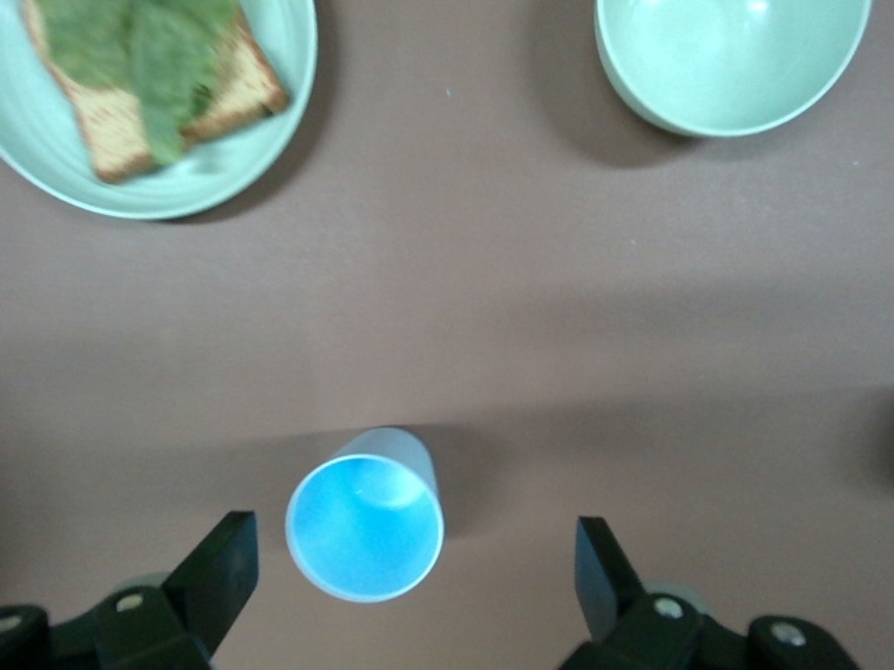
Input: How far does the TCP still need to travel forward to reach the level of the cup? Measure in metres. A rough figure will do.
Output: approx. 0.17 meters
Input: How far left/right must the TCP travel to sit in line with the cup? Measure in metres. A rough figure will do.
Output: 0.04 meters to the left
